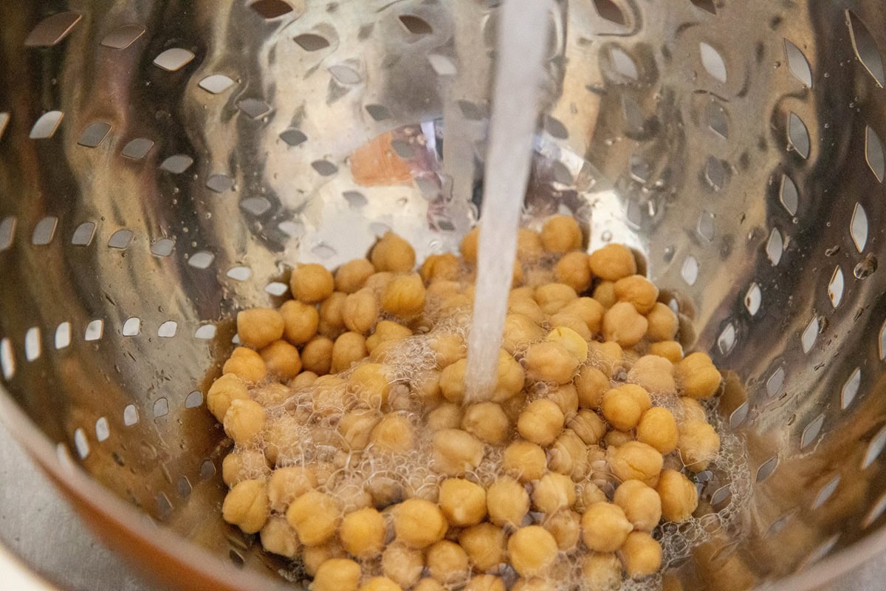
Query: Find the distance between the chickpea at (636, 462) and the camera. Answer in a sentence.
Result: Seen from the camera, the chickpea at (636, 462) lies at a depth of 28 cm.
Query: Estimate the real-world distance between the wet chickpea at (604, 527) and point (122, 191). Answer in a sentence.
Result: The real-world distance between the wet chickpea at (604, 527) and point (122, 191) is approximately 14 cm.
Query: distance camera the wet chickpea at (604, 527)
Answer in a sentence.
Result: The estimated depth of the wet chickpea at (604, 527) from the camera is 27 cm.
